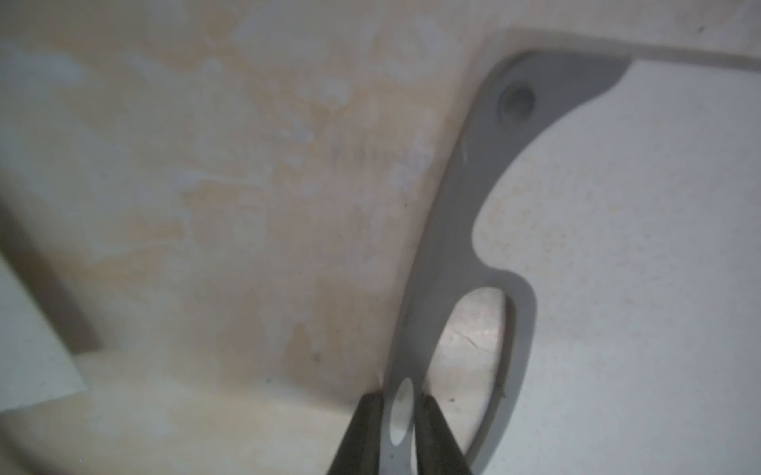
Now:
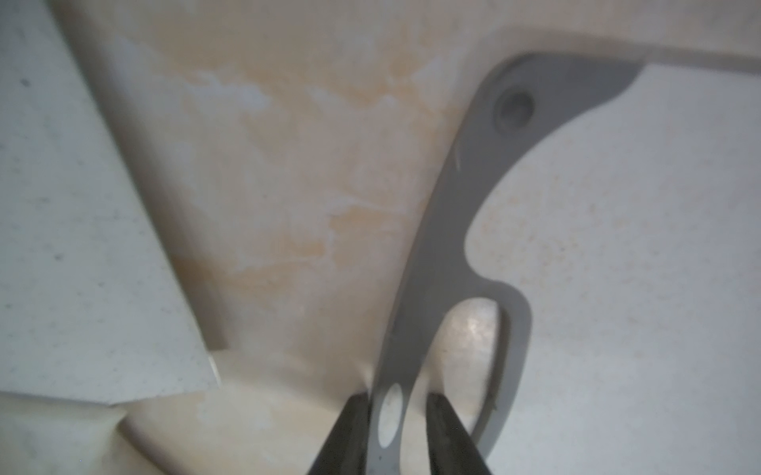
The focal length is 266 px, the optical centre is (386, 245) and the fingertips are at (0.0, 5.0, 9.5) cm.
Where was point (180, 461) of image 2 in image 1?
out of view
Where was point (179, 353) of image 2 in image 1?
[36, 357]
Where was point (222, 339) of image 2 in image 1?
[95, 338]
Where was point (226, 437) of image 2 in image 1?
[128, 447]
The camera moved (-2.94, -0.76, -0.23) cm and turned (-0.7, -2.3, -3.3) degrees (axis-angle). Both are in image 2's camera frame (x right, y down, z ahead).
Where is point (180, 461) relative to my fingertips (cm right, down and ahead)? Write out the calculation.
Same point in image 1: out of view, so can't triangulate
Depth: about 10.1 cm
Right of the camera: about -7.9 cm
Down from the camera: about 7.7 cm
Offset = (right, down, depth) - fingertips = (-7.9, 7.7, 10.1) - (0.0, 5.0, 9.5) = (-7.9, 2.7, 0.6) cm
Would the fingertips close on that exact spot? no
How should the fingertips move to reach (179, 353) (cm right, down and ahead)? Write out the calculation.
Same point in image 1: (36, 357)
Lens distortion: small
Corrected for the turn = (36, 357) rotated by (0.7, 2.3, 3.3) degrees = (60, 329)
Parallax in x = 60 - 179 = -119 px
Pixels from centre = 60 - 386 = -326 px
Depth = (focal length * move right - pixels from centre * move ahead) / parallax = (266 * (-2.94) - (-326) * (-0.23)) / (-119) = (-782.04 - 74.98) / (-119) = -857.02 / (-119) = 7.2 cm
Right of the camera: about -5.6 cm
Down from the camera: about 2.7 cm
Offset = (right, down, depth) - fingertips = (-5.6, 2.7, 7.2) - (0.0, 5.0, 9.5) = (-5.6, -2.3, -2.3) cm
Would the fingertips close on that exact spot? no
